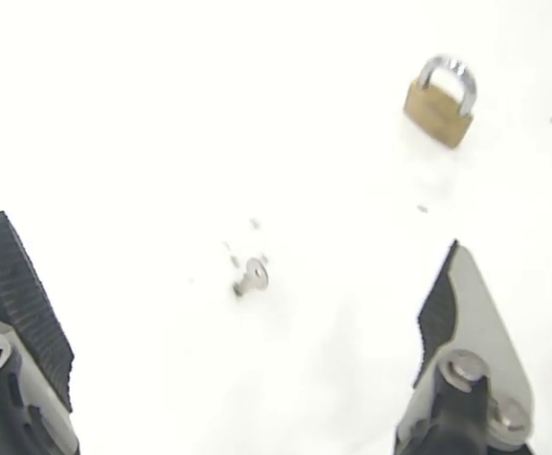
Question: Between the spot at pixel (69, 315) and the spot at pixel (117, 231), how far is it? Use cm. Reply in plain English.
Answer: The distance of the spot at pixel (117, 231) from the spot at pixel (69, 315) is about 6.6 cm.

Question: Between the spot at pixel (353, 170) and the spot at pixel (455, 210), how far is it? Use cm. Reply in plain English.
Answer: The distance of the spot at pixel (455, 210) from the spot at pixel (353, 170) is about 7.1 cm.

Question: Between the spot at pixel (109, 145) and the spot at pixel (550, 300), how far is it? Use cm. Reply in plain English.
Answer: The distance of the spot at pixel (550, 300) from the spot at pixel (109, 145) is about 32.0 cm.

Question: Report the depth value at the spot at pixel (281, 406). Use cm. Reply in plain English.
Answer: The camera sees the spot at pixel (281, 406) at a depth of 25.3 cm.

